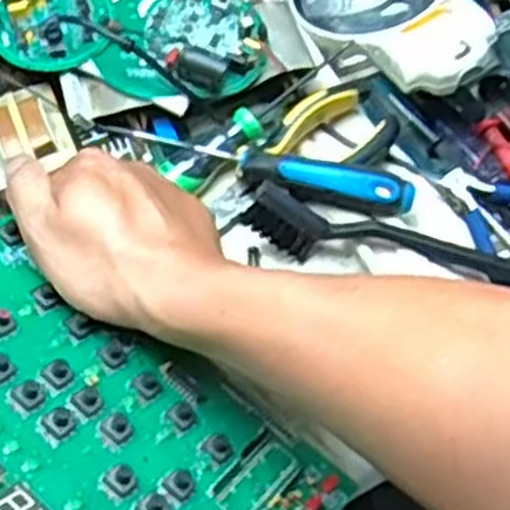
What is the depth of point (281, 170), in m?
0.470
